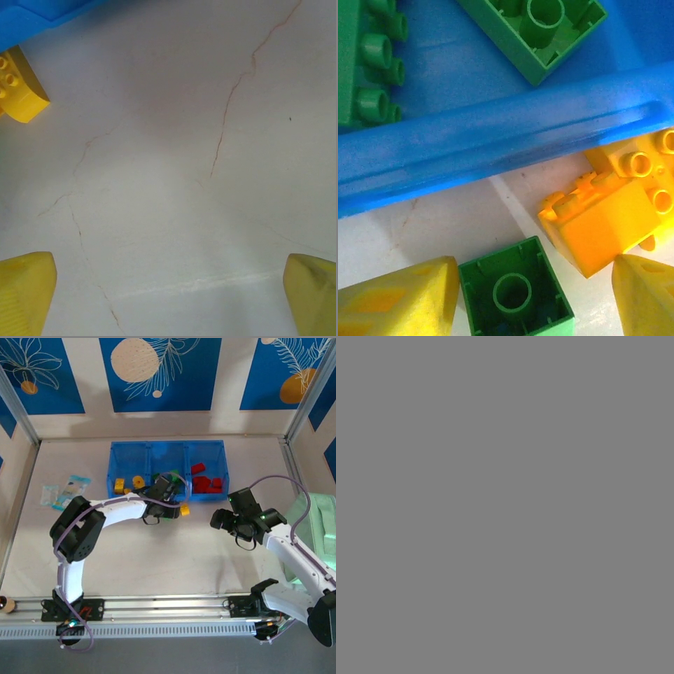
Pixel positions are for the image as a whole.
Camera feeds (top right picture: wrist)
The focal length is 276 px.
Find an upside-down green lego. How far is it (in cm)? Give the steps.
Pixel: (516, 294)
Edges: (464, 304), (559, 284)
Size in pixels = √((559 - 464)² + (304 - 284)²) = 97 px
Actual size ≈ 3.1 cm
Distance = focal length × actual size / size in pixels = 276 × 3.1 / 97 = 8.8 cm
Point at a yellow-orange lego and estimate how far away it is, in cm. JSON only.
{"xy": [628, 202], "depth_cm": 9.7}
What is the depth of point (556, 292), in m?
0.089
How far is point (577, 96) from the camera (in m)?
0.065
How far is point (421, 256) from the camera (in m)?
0.104
